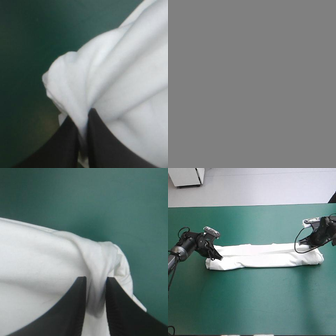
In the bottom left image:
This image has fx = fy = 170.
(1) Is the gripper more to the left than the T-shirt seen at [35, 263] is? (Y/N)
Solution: N
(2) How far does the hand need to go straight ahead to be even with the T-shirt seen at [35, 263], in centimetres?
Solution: 2.6
